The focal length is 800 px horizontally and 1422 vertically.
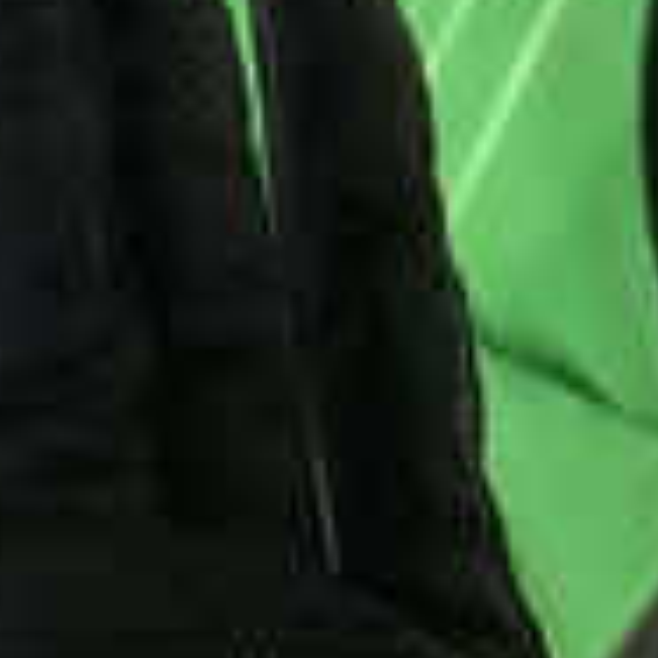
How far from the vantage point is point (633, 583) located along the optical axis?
1.359 m

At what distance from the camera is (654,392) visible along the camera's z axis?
1237 millimetres

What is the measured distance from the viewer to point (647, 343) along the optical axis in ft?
4.002

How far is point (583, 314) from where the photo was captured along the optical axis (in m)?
1.239
